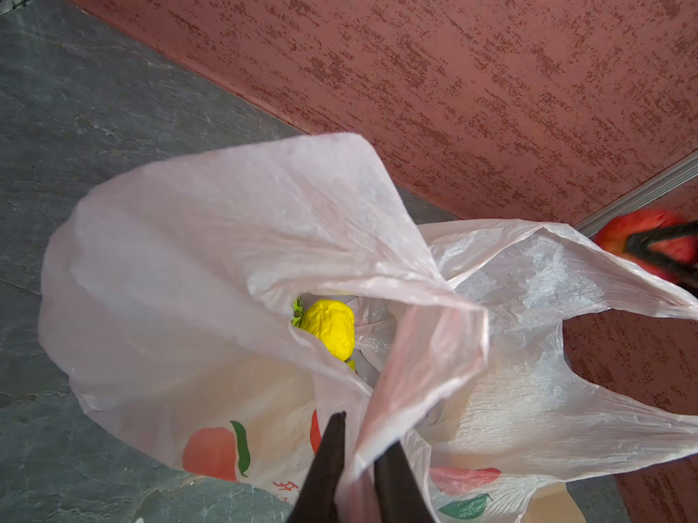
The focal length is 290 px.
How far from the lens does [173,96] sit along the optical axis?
461 mm

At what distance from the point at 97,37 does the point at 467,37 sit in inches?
22.13

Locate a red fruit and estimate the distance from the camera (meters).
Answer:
(638, 226), 0.244 meters

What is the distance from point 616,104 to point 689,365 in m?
0.500

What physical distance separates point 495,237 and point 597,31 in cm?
51.2

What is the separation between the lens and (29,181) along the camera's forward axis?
31.0 centimetres

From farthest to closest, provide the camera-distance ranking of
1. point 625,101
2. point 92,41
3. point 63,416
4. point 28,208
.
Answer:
point 625,101
point 92,41
point 28,208
point 63,416

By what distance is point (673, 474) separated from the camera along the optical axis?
52.4 cm

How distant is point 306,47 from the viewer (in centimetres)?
49.6

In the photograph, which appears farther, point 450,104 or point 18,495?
point 450,104

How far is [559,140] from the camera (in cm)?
59.9

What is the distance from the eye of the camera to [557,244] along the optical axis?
0.187 metres

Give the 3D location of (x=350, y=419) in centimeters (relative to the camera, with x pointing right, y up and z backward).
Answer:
(0.1, -4.4, -8.7)

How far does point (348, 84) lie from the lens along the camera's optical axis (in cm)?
53.7

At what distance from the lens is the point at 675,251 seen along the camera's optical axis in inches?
8.95

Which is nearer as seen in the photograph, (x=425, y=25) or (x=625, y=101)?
(x=425, y=25)

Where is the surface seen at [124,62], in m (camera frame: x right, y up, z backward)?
(-0.330, 0.276, -0.446)

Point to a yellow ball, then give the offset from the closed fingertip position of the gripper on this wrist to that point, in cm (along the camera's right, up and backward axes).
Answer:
(331,326), offset (-2.2, -1.9, -24.2)

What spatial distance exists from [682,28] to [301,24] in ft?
1.980
